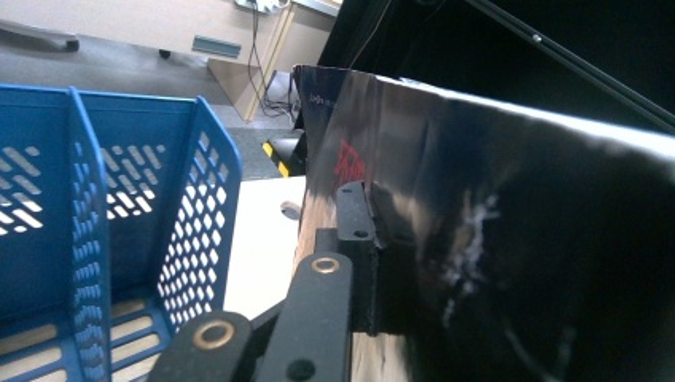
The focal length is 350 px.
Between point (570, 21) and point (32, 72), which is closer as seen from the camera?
point (570, 21)

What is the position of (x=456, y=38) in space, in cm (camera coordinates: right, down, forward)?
(48.4, -62.6, 141.4)

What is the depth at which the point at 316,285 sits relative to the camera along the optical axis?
6.5cm

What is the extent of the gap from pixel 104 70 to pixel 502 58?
1.80m

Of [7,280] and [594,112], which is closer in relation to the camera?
[7,280]

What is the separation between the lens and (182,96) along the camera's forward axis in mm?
1841

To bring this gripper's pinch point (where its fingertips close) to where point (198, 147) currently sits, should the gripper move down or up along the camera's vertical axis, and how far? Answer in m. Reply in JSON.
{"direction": "up", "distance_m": 0.044}

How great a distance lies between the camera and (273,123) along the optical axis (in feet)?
6.84

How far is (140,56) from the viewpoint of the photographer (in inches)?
75.38

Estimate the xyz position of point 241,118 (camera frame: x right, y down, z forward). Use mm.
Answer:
(-550, -412, 1956)

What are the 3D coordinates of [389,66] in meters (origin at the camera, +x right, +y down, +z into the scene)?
(0.245, -0.602, 1.658)

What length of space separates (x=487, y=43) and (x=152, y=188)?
1.36 m

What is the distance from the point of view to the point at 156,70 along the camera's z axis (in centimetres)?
189.8

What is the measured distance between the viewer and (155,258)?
382 millimetres

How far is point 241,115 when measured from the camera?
197.2 centimetres

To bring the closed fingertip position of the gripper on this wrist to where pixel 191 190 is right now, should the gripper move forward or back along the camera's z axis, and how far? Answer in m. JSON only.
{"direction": "forward", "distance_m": 0.191}

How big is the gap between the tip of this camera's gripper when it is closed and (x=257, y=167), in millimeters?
1635

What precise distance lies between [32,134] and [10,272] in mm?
149

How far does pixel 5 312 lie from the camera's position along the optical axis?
323 mm

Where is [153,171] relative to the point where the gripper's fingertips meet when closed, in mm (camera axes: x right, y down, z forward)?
(-171, -25, 188)

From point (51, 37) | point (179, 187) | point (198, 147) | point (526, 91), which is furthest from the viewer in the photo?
point (51, 37)

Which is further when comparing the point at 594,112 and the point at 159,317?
the point at 594,112

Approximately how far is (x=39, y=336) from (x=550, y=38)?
53.97 inches

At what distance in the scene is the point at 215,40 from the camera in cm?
153.2

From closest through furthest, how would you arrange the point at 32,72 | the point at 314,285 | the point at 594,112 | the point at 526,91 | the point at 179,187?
the point at 314,285, the point at 179,187, the point at 594,112, the point at 526,91, the point at 32,72

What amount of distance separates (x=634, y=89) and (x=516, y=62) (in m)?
0.37

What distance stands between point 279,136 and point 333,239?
197.2 cm
